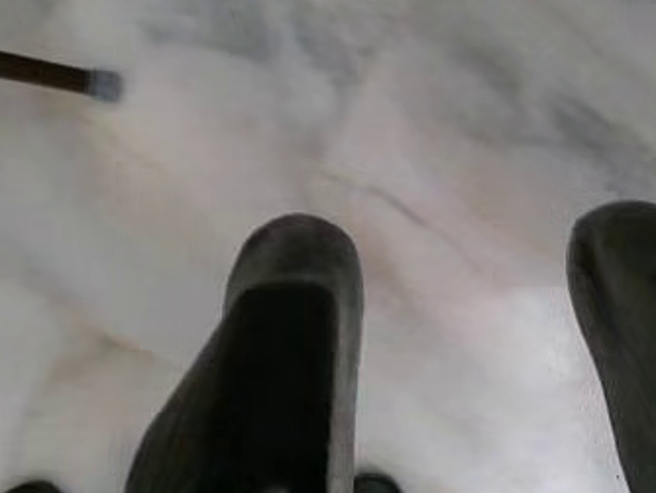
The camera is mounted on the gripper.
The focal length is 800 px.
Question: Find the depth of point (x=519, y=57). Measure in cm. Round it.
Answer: That's 69 centimeters.

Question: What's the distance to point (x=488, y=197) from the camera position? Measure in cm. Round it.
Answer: Its depth is about 67 centimeters.

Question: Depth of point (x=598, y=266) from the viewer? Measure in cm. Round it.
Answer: Somewhere near 9 centimeters.

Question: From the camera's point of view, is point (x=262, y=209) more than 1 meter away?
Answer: No.

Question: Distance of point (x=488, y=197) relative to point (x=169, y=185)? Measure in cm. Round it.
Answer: About 28 centimeters apart.

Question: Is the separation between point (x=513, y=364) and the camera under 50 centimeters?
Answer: No.

